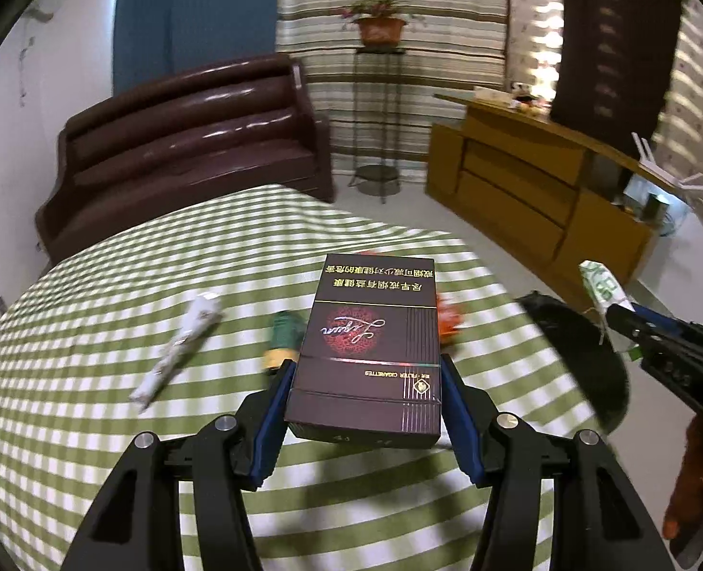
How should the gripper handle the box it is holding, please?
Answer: Please grip it gently but evenly on both sides so that its thin cardboard doesn't get crushed.
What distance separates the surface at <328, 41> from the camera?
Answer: 1.535 metres, roughly.
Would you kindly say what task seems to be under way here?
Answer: It looks as though items are being picked up from the table, perhaps to clear it into the dark round container beside it.
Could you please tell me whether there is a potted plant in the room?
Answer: Yes, a potted plant sits on a tall stand in front of the striped curtain.
